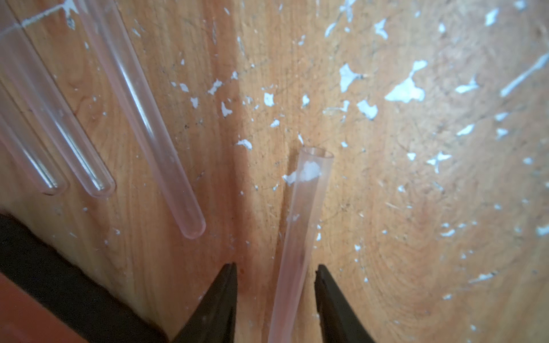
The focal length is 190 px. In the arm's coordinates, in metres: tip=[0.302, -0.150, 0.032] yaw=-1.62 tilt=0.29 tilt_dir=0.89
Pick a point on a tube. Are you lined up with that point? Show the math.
Tube: at (299, 213)
Going straight down, the gripper lands at: (285, 249)
Offset right in the image ~ 0.008 m
Offset up in the image ~ 0.022 m
Image right, in the arm's axes = (cos(yaw), sin(yaw)) = (cos(-1.62), sin(-1.62)) = (-0.049, -0.999)
Image up, in the arm's axes = (-sin(yaw), cos(yaw)) = (0.999, -0.049)
Move = offset right * image right + offset up * image up = 0.008 * (-0.049, -0.999) + 0.022 * (0.999, -0.049) = (0.022, -0.009) m
Target = tip + move = (0.302, -0.150) + (0.022, -0.009) = (0.324, -0.159) m
Distance to move = sqrt(0.022**2 + (-0.009)**2) = 0.024 m
Lined up (within 0.02 m)? 0.024 >= 0.02, so no
